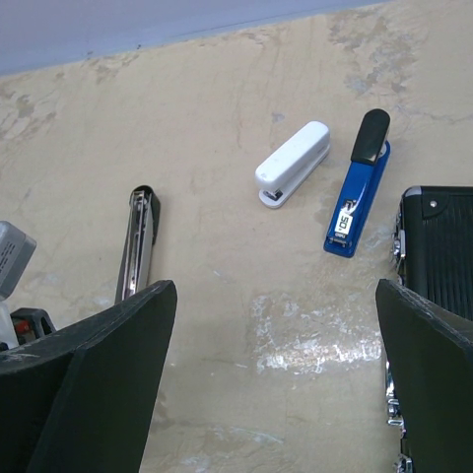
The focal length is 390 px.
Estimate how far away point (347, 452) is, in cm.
32.8
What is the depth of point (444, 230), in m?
0.331
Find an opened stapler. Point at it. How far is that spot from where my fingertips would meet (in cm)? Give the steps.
Where the fingertips would meet: pixel (274, 289), depth ≈ 14.9 cm
Opened stapler: pixel (139, 239), depth ≈ 41.1 cm
Ahead = object depth − fingertip depth = 41.1 − 14.9 = 26.2 cm
Right of the fingertips ≈ -14.6 cm
Down from the fingertips ≈ -2.1 cm
Straight-line distance = √(ahead² + right² + down²) = √(26.2² + (-14.6)² + (-2.1)²) = 30.1 cm
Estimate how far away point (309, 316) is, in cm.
37.9
